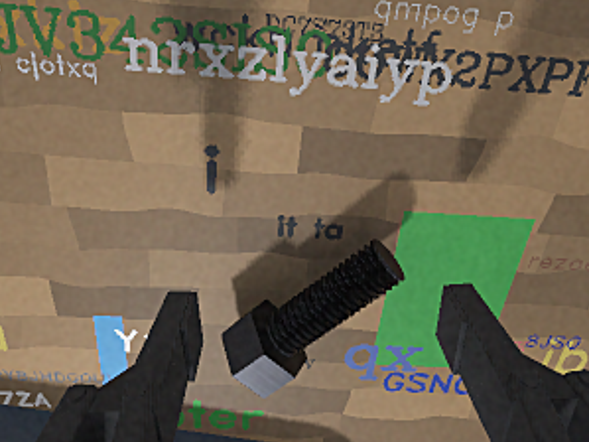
How much distance separates the camera from the bolt at (306, 320) (centimeters)? Leave out the unit.
17.4

Pixel (501, 354) or pixel (408, 293), farther from camera?
pixel (408, 293)

Taking depth into account, what's the distance between the bolt at (306, 320) and pixel (34, 133) (centimeters)? Leave out the unit.
12.6

Compared with pixel (34, 133), is pixel (44, 296) closer to the camera? (yes/no)
no

For pixel (87, 253) and pixel (578, 66), which is farther from the camera?
pixel (87, 253)

How far from pixel (578, 66) is pixel (172, 216) (centimeters)? Leave out the unit.
16.3

